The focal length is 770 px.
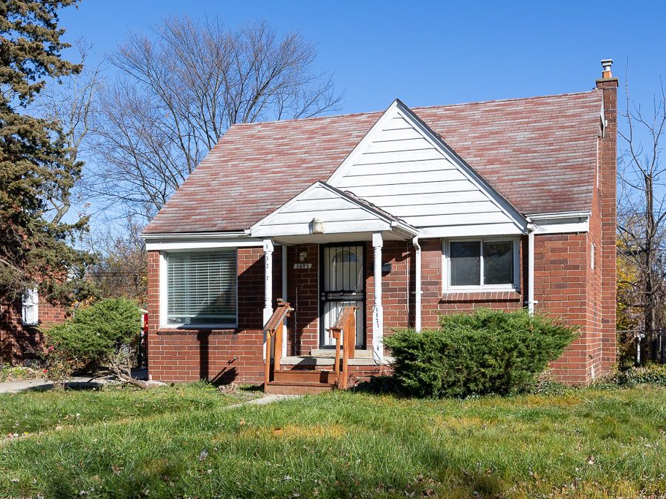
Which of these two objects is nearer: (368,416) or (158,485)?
(158,485)

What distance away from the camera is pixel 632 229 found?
28196 millimetres

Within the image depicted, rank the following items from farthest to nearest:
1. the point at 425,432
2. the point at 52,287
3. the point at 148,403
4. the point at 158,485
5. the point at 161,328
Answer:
the point at 52,287 → the point at 161,328 → the point at 148,403 → the point at 425,432 → the point at 158,485

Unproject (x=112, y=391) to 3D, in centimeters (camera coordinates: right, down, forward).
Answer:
(-383, 246, 1351)

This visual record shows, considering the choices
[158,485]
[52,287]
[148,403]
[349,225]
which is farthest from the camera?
[52,287]

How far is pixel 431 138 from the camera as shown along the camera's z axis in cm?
1472

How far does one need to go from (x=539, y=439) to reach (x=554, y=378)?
586 cm

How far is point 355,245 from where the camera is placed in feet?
49.7

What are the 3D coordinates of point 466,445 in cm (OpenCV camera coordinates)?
(128, 188, 744)

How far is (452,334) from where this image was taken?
1121 centimetres

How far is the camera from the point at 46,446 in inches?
306

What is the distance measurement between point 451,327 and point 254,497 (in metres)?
5.95

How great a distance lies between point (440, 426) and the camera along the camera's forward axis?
8602mm

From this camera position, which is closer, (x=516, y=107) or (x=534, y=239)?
(x=534, y=239)

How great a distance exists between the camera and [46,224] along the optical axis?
19.9 metres

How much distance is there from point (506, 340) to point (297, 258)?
550cm

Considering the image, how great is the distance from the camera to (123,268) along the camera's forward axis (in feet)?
120

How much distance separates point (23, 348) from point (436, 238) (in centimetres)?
1321

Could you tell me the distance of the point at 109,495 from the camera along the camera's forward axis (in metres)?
6.32

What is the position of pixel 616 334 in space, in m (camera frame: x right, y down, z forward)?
(6.75, 2.03, 18.35)

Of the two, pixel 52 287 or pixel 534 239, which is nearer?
pixel 534 239

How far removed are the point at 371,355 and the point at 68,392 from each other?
5334 millimetres

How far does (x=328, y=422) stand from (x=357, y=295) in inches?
254
